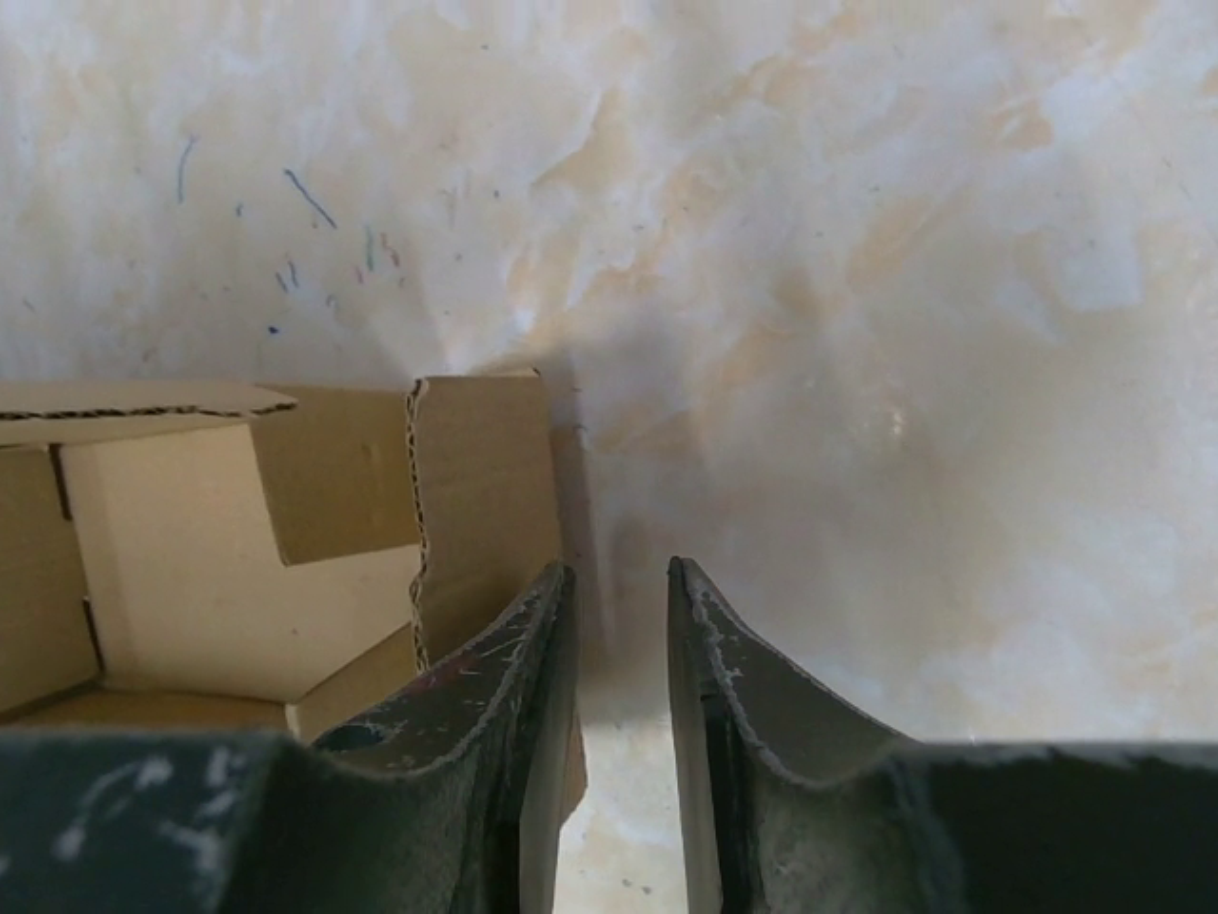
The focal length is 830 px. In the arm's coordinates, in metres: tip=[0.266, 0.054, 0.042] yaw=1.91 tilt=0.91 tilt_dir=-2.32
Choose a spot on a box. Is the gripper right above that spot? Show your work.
Box: pixel (196, 553)
Where the gripper would land: (696, 547)
Offset right in the image ≈ -0.175 m
Offset up in the image ≈ -0.020 m
Image right, in the arm's axes = (cos(yaw), sin(yaw)) = (cos(1.91), sin(1.91)) = (-0.333, 0.943)
Image up, in the arm's axes = (-sin(yaw), cos(yaw)) = (-0.943, -0.333)
Move = offset right × image right + offset up × image up = -0.175 × (-0.333, 0.943) + (-0.020) × (-0.943, -0.333) = (0.077, -0.158) m
New position = tip + move = (0.266, 0.054) + (0.077, -0.158) = (0.343, -0.104) m
Length of the move = √(0.077² + (-0.158)²) = 0.176 m
Lined up (within 0.02 m)? 0.176 ≥ 0.02, so no
